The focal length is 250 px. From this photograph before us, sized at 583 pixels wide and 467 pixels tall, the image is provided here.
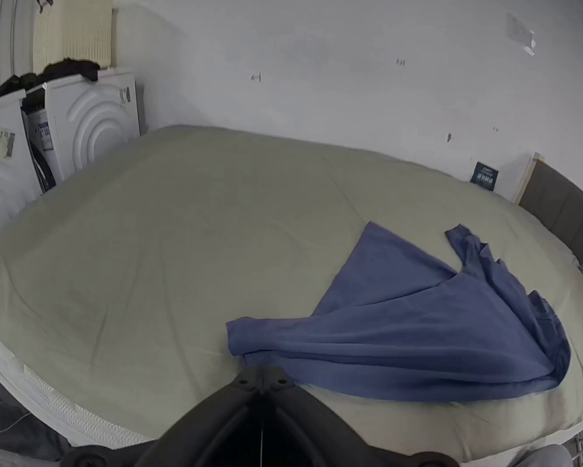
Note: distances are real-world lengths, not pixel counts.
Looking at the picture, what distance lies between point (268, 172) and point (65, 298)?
545mm

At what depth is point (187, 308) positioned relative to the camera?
277mm

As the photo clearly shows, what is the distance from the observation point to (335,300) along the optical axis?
0.32 metres

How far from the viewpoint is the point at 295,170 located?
693 mm

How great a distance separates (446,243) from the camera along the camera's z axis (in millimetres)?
502

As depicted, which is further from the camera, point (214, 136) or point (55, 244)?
point (214, 136)

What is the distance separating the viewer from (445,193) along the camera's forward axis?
0.79m

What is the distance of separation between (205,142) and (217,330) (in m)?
0.78

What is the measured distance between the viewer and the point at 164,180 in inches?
21.84

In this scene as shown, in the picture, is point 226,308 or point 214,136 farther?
point 214,136

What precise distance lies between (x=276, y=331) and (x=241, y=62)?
1.19m

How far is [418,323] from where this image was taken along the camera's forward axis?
0.975 feet

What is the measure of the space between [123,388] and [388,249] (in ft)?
1.48

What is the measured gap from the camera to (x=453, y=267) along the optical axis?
43.1 cm

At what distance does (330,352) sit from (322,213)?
1.036 ft

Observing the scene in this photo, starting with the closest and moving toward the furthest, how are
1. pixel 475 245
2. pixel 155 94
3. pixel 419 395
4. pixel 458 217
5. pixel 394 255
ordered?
pixel 419 395
pixel 394 255
pixel 475 245
pixel 458 217
pixel 155 94

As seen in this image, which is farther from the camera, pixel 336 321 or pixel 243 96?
pixel 243 96

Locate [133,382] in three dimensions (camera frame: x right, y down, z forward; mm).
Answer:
(-160, 149, 185)

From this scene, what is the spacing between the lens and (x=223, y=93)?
1.07 meters

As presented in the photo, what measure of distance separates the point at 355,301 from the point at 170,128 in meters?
1.14

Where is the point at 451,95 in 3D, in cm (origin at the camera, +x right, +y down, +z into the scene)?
(78.9, -68.9, 94.6)

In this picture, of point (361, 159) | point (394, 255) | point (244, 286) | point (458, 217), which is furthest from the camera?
point (361, 159)

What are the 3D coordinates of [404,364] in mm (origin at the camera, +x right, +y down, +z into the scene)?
(134, 146, 241)
